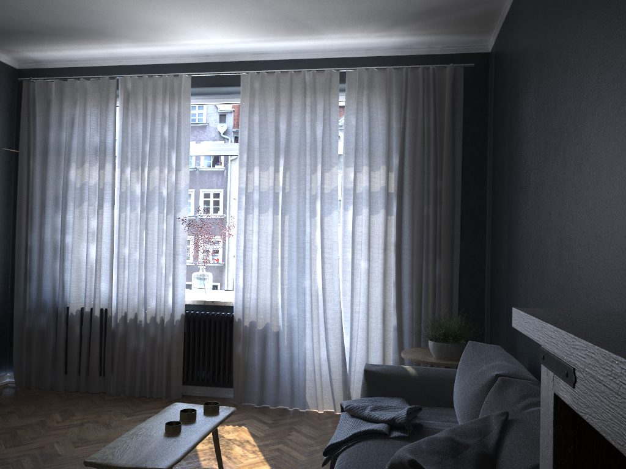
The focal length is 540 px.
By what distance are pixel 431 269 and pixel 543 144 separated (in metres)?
1.71

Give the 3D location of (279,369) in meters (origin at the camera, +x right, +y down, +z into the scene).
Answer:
(-0.28, 1.04, 4.45)

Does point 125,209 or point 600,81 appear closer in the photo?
point 600,81

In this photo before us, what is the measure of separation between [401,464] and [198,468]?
1986mm

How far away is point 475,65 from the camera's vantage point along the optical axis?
444 cm

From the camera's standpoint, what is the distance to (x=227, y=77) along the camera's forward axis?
4.78m

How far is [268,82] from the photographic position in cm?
454

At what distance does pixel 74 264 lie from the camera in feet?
15.7

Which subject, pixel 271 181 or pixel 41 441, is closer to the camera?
pixel 41 441

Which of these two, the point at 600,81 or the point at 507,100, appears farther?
the point at 507,100

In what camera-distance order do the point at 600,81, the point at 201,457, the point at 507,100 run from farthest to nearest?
1. the point at 507,100
2. the point at 201,457
3. the point at 600,81

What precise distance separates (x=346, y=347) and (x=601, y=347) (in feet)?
12.7

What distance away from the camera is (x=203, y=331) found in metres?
4.64

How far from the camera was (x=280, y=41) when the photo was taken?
445cm

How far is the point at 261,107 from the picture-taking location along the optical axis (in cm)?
450

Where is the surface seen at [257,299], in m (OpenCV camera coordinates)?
(-0.46, 0.47, 4.48)

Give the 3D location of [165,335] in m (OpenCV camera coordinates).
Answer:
(-1.24, 0.78, 4.58)

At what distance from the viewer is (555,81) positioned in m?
2.50

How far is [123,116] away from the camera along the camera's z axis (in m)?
4.69

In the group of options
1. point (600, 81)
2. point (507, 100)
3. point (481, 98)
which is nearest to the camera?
point (600, 81)

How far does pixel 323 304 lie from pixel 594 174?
2669 mm

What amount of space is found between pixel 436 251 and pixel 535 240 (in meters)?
1.44

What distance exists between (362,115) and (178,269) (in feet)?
6.56
